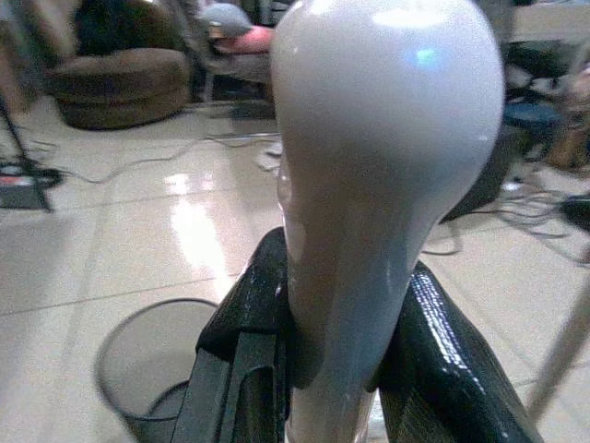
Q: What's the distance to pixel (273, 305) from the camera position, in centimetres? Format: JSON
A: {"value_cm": 6.1}
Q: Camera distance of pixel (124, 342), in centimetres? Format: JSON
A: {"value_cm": 65.2}
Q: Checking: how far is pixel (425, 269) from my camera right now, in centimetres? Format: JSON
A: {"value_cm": 7.1}
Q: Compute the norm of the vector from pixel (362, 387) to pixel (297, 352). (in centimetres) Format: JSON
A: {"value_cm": 1.4}
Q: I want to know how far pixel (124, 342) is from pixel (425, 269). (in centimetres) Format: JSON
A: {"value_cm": 69.5}
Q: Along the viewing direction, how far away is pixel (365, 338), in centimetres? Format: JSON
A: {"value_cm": 6.1}
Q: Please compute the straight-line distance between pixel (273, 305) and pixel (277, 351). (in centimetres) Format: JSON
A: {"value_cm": 0.7}
